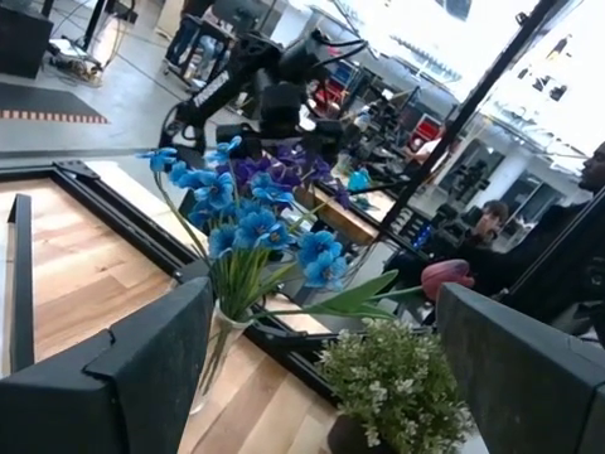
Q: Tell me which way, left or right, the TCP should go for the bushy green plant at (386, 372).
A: right
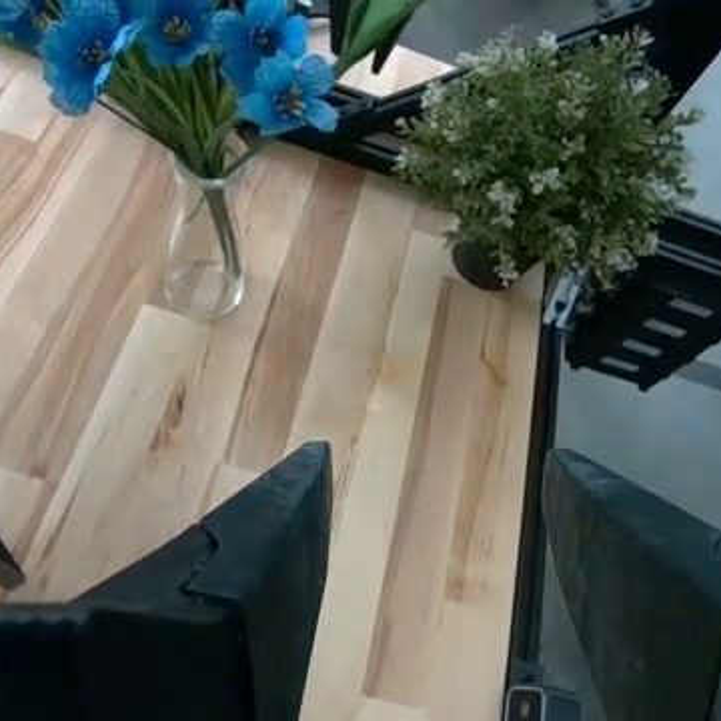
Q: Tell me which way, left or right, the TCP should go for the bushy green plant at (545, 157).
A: right
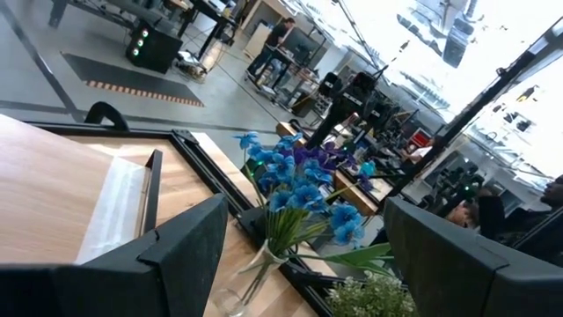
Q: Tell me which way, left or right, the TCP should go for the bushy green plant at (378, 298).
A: right
